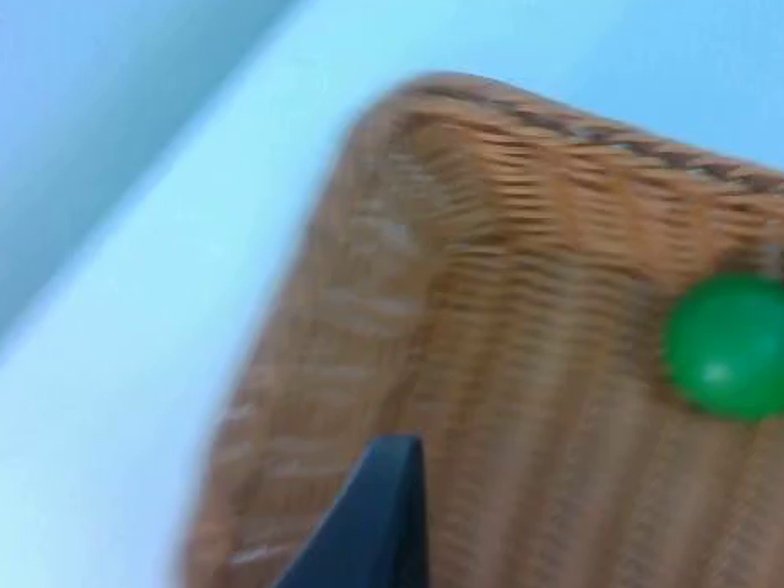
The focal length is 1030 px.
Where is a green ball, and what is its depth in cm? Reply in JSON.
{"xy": [744, 345], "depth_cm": 31.1}
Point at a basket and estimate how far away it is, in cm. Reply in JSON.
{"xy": [504, 240], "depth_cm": 36.1}
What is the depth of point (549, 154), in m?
0.307
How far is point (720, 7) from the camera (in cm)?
38.4
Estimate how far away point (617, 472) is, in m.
0.324
